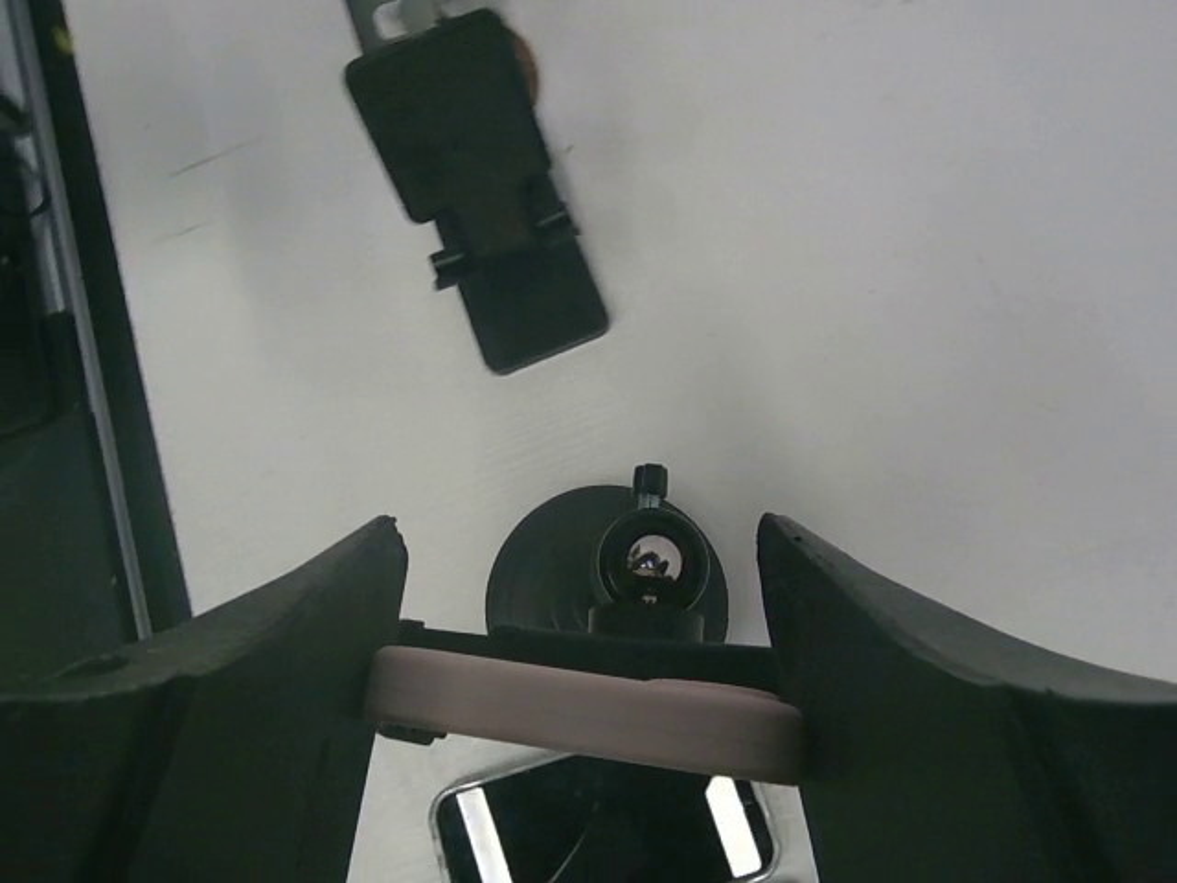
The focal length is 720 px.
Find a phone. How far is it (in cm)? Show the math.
Pixel: (558, 819)
Endpoints: (431, 819), (767, 819)
Size in the image = 767 - 431 = 336 px
Real size ≈ 15.4 cm
Depth = focal length * real size / size in the image = 720 * 15.4 / 336 = 33.0 cm
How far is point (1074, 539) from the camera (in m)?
0.331
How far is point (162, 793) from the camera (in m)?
0.065
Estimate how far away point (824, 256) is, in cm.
37.2
